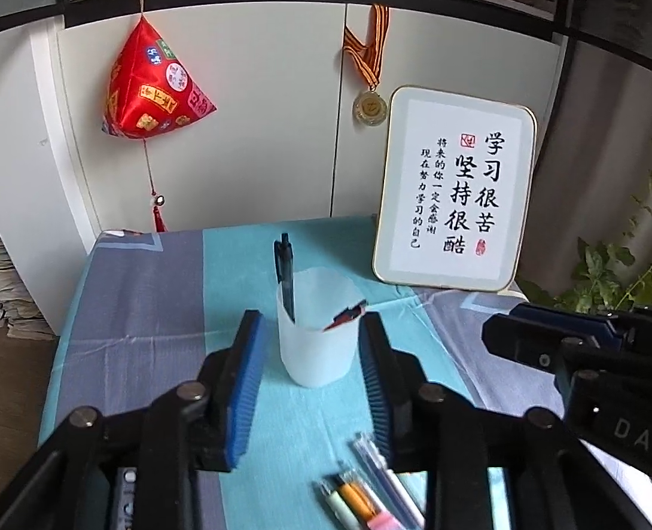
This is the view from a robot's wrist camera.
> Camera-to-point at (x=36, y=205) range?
56.1 cm
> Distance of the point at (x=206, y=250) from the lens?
48.2 cm
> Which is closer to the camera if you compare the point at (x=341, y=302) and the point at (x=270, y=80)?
the point at (x=341, y=302)
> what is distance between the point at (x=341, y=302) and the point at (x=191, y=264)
23.3 cm
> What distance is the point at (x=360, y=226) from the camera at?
54.7 cm
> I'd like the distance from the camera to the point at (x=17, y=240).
60.1 cm
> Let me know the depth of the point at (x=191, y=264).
46.1 cm
